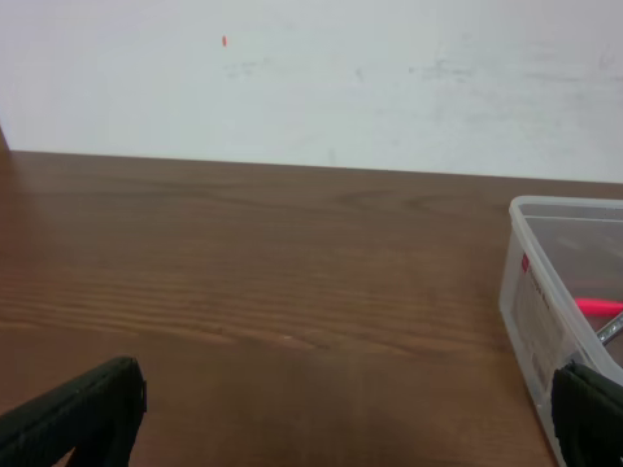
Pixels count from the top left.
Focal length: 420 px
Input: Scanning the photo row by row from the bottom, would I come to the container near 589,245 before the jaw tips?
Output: no
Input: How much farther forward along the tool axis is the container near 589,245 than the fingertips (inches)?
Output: 9.2 in
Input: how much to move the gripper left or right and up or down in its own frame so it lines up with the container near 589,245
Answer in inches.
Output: 7.7 in to the right; 3.4 in down
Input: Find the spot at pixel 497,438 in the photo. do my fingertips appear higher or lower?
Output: higher
